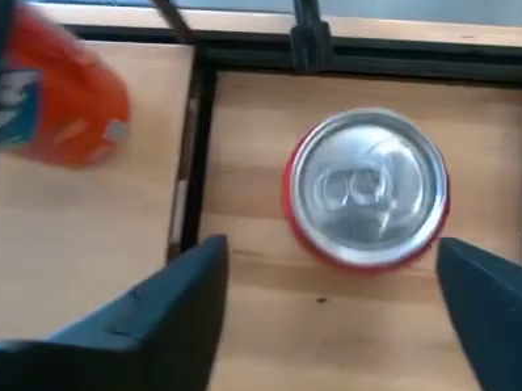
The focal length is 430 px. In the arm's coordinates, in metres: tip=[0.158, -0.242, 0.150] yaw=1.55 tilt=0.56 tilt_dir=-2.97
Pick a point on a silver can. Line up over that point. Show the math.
Silver can: at (366, 181)
Where the gripper would land: (349, 257)
Offset right in the picture ~ 0.008 m
Offset up in the picture ~ 0.035 m
Picture right, in the arm's axes = (cos(yaw), sin(yaw)) = (cos(1.55), sin(1.55)) = (0.021, 1.000)
Picture up, in the arm's axes = (-sin(yaw), cos(yaw)) = (-1.000, 0.021)
Move = offset right * picture right + offset up * picture up = 0.008 * (0.021, 1.000) + 0.035 * (-1.000, 0.021) = (-0.035, 0.009) m
New position = tip + move = (0.158, -0.242) + (-0.035, 0.009) = (0.123, -0.233) m
Length of the move = sqrt((-0.035)**2 + 0.009**2) = 0.036 m
Already lined up (within 0.02 m)? 0.036 >= 0.02, so no
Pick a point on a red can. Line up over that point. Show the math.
Red can: at (60, 118)
Where the gripper would land: (349, 257)
Offset right in the picture ~ -0.128 m
Offset up in the picture ~ 0.060 m
Picture right, in the arm's axes = (cos(yaw), sin(yaw)) = (cos(1.55), sin(1.55)) = (0.021, 1.000)
Picture up, in the arm's axes = (-sin(yaw), cos(yaw)) = (-1.000, 0.021)
Move = offset right * picture right + offset up * picture up = -0.128 * (0.021, 1.000) + 0.060 * (-1.000, 0.021) = (-0.063, -0.127) m
New position = tip + move = (0.158, -0.242) + (-0.063, -0.127) = (0.095, -0.369) m
Length of the move = sqrt((-0.063)**2 + (-0.127)**2) = 0.142 m
Already lined up (within 0.02 m)? 0.142 >= 0.02, so no
